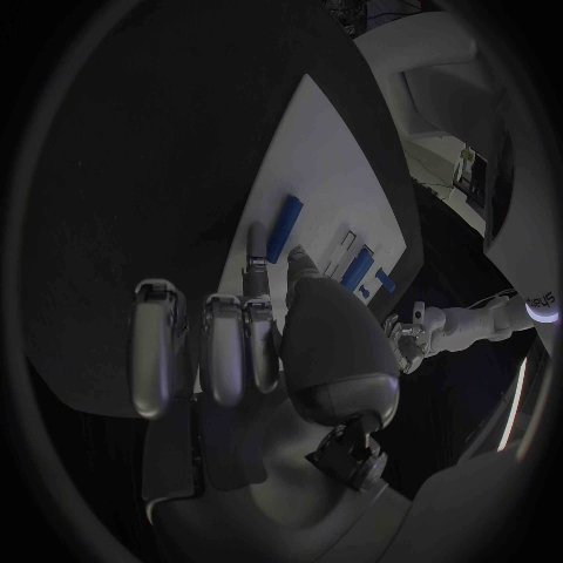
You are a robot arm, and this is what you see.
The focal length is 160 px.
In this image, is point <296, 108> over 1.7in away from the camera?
Yes
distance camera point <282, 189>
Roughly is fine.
5in from the camera.
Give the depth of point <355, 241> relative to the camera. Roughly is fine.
Around 7in.
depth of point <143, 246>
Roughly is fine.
About 4in from the camera.
